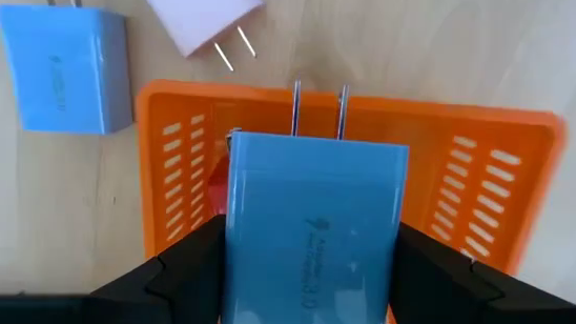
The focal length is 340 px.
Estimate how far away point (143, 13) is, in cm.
16.4
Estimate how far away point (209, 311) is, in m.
0.083
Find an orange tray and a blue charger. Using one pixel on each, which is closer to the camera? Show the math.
Orange tray: pixel (519, 178), depth: about 13.1 cm
Blue charger: pixel (311, 252), depth: about 8.7 cm
Compare the depths: 8.7 < 13.1
Closer: blue charger
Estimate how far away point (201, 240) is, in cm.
8.5
